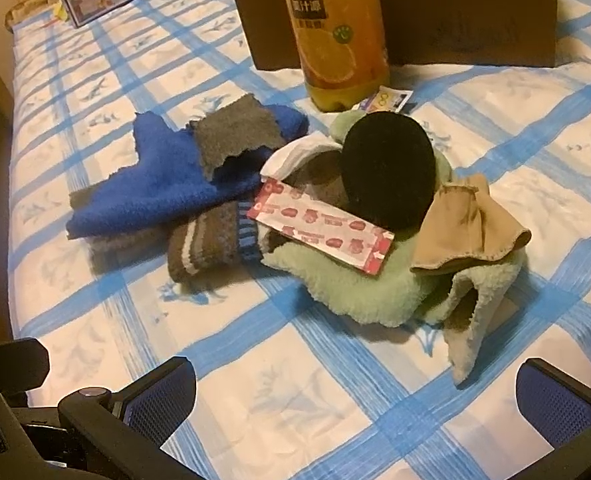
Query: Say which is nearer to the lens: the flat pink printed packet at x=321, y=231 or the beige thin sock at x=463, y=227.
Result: Looks like the beige thin sock.
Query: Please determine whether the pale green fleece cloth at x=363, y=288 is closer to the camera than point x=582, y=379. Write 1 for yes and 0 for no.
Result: 0
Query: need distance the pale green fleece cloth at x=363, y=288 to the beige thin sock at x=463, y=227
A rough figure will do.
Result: Roughly 7 cm.
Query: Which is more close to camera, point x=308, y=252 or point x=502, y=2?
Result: Point x=308, y=252, by the look of it.
